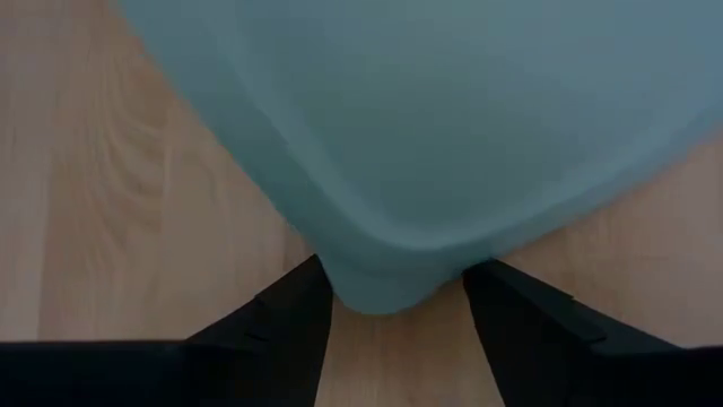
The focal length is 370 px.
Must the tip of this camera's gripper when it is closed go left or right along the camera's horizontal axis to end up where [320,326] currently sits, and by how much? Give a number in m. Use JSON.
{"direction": "left", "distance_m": 0.021}

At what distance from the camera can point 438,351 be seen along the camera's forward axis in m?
0.111

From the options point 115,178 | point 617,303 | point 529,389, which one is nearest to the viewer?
point 529,389

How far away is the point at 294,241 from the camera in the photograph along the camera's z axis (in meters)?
0.119

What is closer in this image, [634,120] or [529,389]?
[529,389]

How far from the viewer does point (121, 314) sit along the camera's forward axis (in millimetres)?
123

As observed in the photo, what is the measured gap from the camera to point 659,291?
10.5 centimetres

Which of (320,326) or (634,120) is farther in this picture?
(634,120)

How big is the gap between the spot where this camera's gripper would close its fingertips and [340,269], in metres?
0.019

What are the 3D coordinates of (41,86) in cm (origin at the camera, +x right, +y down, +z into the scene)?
(-11.9, -4.4, 13.5)

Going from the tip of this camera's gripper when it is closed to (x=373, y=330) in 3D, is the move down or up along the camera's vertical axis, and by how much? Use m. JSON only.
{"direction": "down", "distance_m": 0.020}

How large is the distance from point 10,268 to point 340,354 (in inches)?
4.76

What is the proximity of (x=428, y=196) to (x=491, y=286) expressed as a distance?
0.120ft

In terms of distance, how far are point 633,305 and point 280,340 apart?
102 mm

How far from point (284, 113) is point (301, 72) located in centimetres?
1.5

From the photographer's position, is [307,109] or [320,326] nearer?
[320,326]

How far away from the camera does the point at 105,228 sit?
4.97 inches

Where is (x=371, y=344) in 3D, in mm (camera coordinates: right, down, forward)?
(2, 43, 113)

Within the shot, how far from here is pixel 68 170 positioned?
130 mm

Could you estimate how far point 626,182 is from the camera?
4.28 inches

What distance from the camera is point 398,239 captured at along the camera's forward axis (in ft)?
0.373

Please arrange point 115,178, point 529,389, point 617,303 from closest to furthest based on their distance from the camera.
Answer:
point 529,389 < point 617,303 < point 115,178

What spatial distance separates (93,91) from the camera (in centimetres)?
13.2

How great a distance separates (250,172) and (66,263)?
73 millimetres

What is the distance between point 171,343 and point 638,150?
4.99 inches

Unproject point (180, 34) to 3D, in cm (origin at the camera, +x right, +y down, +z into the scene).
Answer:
(-6.6, -6.1, 13.1)

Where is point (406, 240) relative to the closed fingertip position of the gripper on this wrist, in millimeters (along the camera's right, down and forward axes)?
(2, -8, 4)
